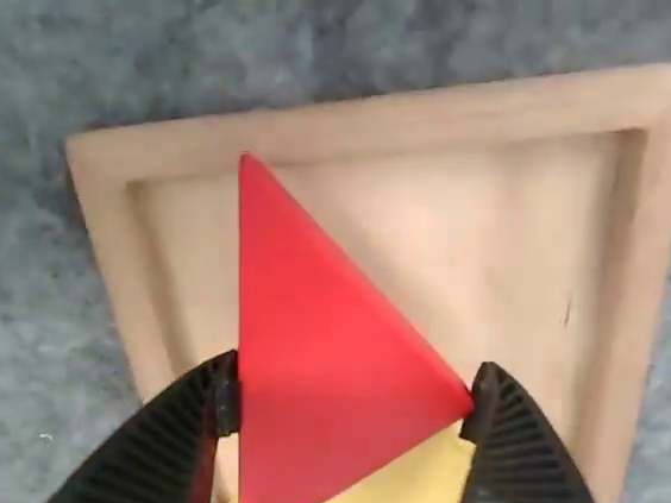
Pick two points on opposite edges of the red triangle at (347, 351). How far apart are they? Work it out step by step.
Physical size: about 4.1 cm
Edge pixels: (238, 353), (434, 351)
Size in pixels = sqrt((434 - 238)^2 + (353 - 351)^2) = 196 px
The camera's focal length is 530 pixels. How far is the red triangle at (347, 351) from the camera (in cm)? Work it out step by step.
Distance = focal length * physical size / size in pixels = 530 * 4.1 / 196 = 11.1 cm
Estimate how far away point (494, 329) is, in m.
0.132
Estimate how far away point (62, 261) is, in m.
0.125
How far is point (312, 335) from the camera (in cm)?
10.9
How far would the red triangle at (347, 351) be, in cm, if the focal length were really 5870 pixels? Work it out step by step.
Distance = focal length * physical size / size in pixels = 5870 * 4.1 / 196 = 122.8 cm
